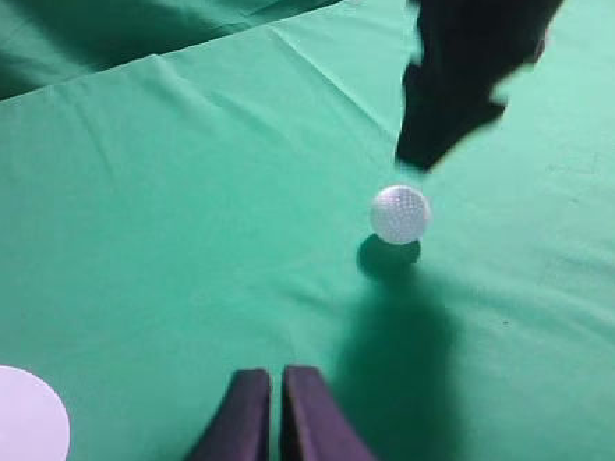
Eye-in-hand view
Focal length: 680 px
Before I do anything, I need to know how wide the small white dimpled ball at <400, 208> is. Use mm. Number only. 38
